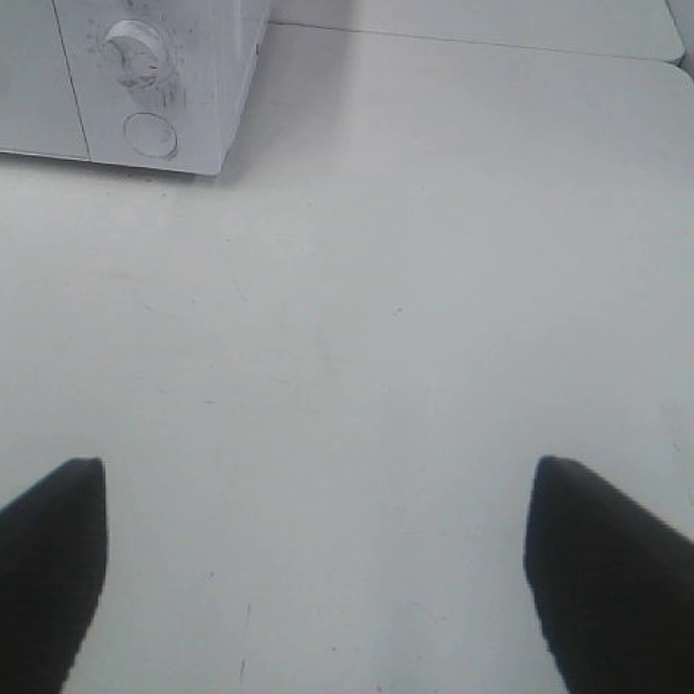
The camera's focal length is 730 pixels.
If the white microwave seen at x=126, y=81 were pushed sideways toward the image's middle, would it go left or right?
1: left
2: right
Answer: 2
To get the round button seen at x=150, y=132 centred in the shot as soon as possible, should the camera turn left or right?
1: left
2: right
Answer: 1
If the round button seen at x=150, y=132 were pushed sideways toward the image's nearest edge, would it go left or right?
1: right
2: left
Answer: 2
